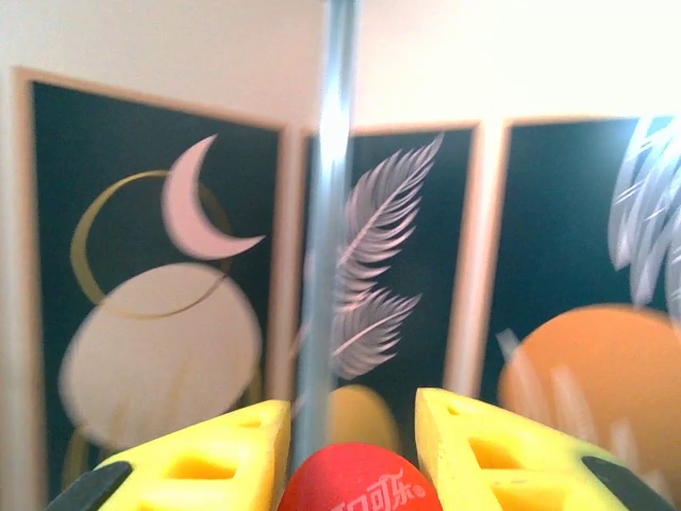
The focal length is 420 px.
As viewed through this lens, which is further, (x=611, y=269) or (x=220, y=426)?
(x=611, y=269)

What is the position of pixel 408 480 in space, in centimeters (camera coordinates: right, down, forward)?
(0.9, 3.0, 5.8)

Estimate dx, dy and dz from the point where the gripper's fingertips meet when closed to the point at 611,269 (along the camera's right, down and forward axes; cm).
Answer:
(27.2, -2.4, 32.8)

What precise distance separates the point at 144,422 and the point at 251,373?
16.4 cm

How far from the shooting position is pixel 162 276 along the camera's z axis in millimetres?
534

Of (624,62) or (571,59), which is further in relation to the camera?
(571,59)

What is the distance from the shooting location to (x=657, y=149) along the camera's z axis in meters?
0.389

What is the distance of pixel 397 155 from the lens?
60.7cm

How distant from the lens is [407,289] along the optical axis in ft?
1.989

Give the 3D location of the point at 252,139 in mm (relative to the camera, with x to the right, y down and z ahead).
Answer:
(-123, -169, 592)

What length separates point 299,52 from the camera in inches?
24.51

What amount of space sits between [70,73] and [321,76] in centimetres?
34.7

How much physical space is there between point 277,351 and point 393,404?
0.200 meters

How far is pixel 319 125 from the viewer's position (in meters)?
0.666

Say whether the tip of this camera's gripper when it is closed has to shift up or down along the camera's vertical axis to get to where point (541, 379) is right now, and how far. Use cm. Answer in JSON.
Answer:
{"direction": "down", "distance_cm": 10.2}

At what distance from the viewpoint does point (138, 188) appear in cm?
49.8

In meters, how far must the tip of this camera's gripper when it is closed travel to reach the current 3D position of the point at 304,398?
0.673

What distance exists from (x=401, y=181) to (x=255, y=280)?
26.0 centimetres

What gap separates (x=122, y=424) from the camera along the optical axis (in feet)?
1.734

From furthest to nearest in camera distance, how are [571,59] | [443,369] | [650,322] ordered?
[443,369], [571,59], [650,322]

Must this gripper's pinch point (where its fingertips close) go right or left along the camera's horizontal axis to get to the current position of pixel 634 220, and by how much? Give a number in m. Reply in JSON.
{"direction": "right", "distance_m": 0.284}

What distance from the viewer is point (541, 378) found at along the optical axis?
1.562 ft

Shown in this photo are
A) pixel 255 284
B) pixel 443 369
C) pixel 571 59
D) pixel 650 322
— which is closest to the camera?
pixel 650 322

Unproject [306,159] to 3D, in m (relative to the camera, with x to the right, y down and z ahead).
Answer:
(-0.052, -0.158, 0.659)

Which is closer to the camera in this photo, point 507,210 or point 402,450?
point 402,450

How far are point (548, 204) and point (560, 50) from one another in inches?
6.48

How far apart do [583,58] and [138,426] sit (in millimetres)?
677
